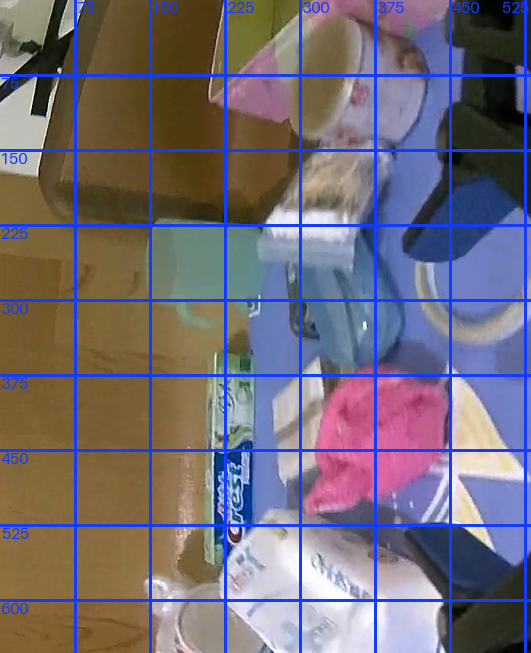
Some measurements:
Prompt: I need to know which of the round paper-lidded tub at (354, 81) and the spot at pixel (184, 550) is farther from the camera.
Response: the spot at pixel (184, 550)

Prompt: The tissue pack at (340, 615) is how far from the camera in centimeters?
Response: 24.5 cm

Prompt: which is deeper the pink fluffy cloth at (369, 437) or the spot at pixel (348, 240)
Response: the spot at pixel (348, 240)

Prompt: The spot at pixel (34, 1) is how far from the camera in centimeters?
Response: 54.6 cm

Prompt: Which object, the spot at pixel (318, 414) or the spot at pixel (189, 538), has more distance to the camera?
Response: the spot at pixel (189, 538)

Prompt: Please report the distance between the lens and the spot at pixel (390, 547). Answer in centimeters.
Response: 28.5 cm

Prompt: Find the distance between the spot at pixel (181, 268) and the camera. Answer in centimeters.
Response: 47.6 cm

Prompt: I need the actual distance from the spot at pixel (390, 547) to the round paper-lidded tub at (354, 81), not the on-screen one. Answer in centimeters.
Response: 26.9 cm

